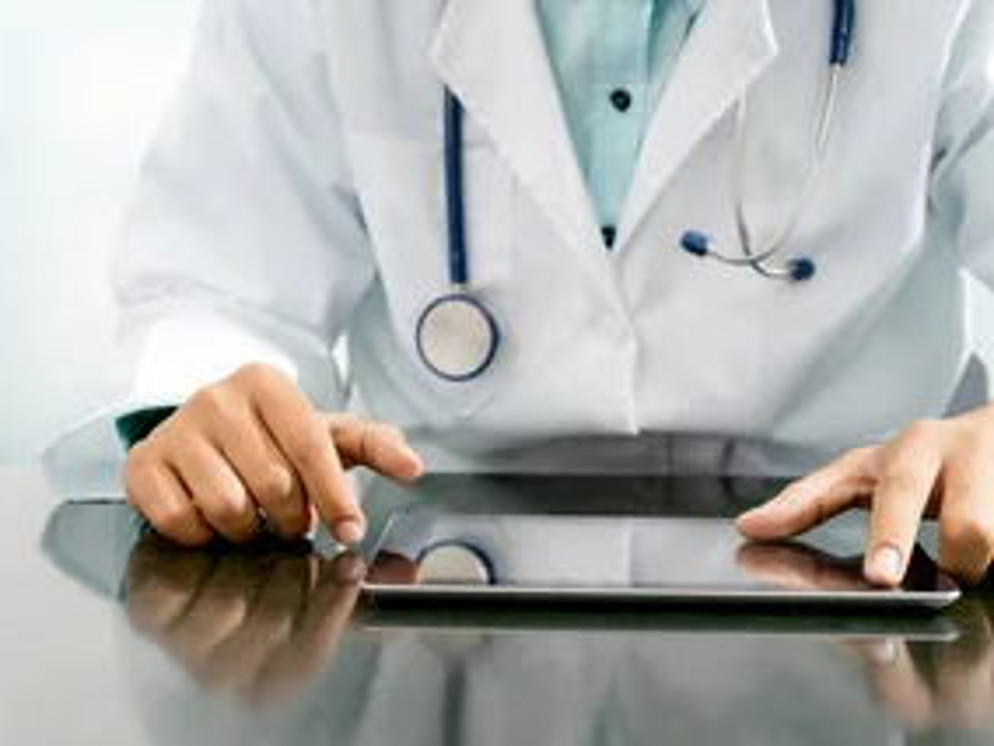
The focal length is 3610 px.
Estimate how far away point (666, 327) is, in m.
2.013
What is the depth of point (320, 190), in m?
2.115
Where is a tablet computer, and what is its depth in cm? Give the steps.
Position in the image: (628, 555)
Endpoints: (376, 541), (957, 590)
Apparent size = sqrt((957 - 376)^2 + (590 - 541)^2) = 583 px
Actual size ≈ 23.5 cm
Distance from the camera = focal length * actual size / apparent size = 3610 * 23.5 / 583 = 145.5 cm
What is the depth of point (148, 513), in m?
1.577
